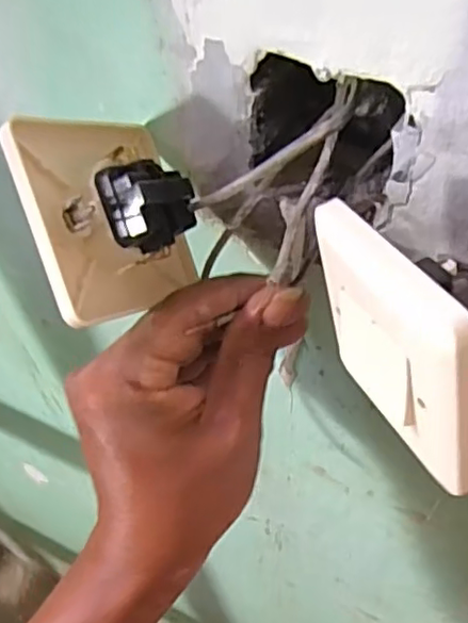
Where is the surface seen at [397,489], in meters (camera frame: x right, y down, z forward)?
(0.105, 0.115, 0.410)

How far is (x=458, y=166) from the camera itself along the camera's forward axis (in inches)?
9.40

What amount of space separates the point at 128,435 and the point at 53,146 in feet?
0.38

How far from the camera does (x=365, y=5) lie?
21.8 centimetres

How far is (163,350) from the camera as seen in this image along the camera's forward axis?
0.26m

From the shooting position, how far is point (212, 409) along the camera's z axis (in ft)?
0.89

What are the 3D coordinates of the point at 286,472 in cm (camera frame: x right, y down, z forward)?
(3.8, 11.9, 47.0)

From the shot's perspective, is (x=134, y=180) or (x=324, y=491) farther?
(x=324, y=491)

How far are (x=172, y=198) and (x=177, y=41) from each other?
0.06 m

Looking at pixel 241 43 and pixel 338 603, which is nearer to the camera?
pixel 241 43

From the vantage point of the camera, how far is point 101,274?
0.27 m

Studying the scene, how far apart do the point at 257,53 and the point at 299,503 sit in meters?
0.34

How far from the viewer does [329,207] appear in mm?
219

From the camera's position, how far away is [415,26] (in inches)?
8.43

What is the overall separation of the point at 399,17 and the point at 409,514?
313mm

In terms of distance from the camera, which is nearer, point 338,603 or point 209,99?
point 209,99

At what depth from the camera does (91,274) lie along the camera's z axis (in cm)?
26.1

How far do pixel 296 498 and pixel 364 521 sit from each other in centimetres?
5.3

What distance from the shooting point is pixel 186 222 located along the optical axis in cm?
26.7

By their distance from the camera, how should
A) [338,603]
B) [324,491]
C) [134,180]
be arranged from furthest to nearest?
[338,603]
[324,491]
[134,180]

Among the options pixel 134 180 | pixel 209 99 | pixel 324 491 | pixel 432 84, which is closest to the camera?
pixel 432 84

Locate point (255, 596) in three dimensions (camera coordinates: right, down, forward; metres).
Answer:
(0.025, 0.339, 0.744)

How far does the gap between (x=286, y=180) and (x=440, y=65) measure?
84mm
